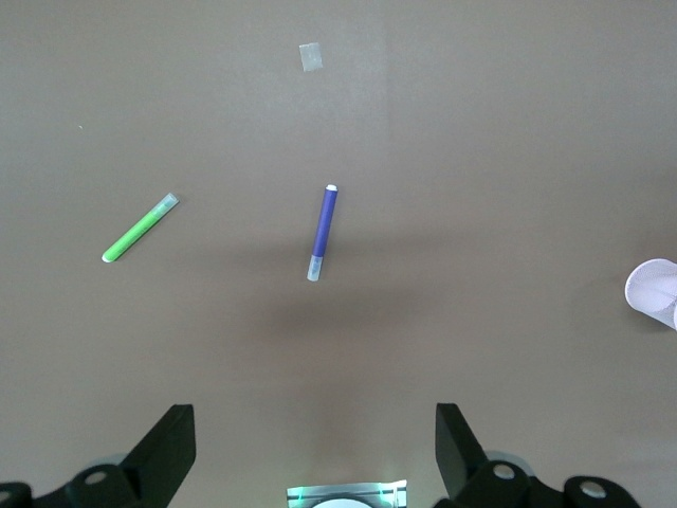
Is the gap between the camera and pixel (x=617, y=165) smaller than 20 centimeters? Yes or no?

no

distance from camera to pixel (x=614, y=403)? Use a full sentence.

From where the picture was taken, pixel (x=614, y=403) is about 63.4 centimeters away.

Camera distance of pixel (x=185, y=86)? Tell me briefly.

The camera sees pixel (x=185, y=86) at a depth of 50.1 centimeters.

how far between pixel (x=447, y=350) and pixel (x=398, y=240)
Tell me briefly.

The distance separating pixel (x=447, y=350) and pixel (x=398, y=240) is roughly 18.4 centimeters.

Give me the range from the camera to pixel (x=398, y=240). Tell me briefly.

The image puts pixel (x=398, y=240) at a depth of 55.8 centimeters.

